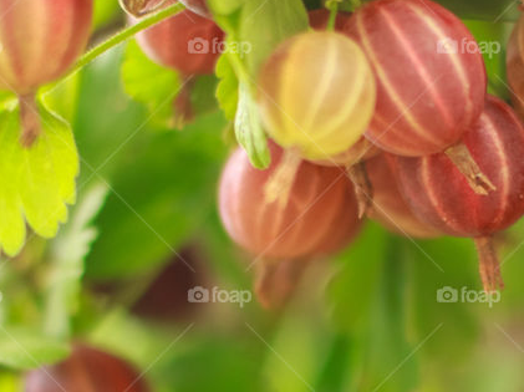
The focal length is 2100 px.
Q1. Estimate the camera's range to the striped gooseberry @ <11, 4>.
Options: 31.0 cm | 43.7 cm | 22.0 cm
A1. 22.0 cm

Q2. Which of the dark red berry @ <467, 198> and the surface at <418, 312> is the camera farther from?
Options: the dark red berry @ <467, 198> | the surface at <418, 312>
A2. the surface at <418, 312>

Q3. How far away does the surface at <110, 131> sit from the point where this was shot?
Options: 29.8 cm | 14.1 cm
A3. 29.8 cm

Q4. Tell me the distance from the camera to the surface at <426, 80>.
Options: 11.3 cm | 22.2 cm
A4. 22.2 cm

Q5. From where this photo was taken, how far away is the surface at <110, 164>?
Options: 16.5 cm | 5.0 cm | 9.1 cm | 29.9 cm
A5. 29.9 cm

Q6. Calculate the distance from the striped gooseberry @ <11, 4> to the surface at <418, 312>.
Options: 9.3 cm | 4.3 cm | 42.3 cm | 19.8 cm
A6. 9.3 cm

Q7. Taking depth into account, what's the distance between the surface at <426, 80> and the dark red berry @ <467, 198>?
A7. 1.7 cm

